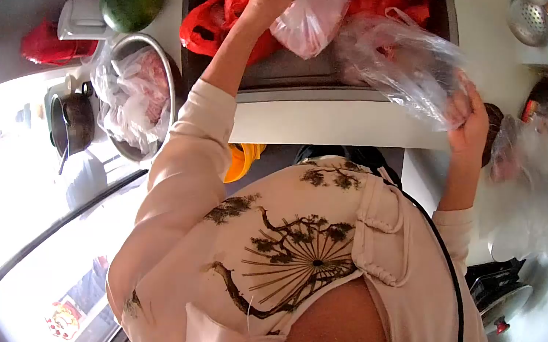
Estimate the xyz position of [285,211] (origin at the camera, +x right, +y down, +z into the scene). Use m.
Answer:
(0.011, 0.041, 0.223)

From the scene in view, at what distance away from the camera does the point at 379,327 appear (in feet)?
0.44

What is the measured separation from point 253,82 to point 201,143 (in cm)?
33.9

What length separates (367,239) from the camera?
0.21 meters

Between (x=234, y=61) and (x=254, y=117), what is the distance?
75.9cm

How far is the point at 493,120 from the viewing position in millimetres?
299

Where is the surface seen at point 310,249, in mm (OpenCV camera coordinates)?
(32, 72, 195)

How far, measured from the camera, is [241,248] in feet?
0.59

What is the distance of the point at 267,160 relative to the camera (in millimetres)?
1268

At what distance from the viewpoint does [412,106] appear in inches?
12.36

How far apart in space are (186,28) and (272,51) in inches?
10.35

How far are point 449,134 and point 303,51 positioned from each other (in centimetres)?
30.0

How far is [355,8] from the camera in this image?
0.39 m

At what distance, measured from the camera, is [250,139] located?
1044mm

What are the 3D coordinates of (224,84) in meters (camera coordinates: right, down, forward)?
(-0.074, -0.122, 0.303)

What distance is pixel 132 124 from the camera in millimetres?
500
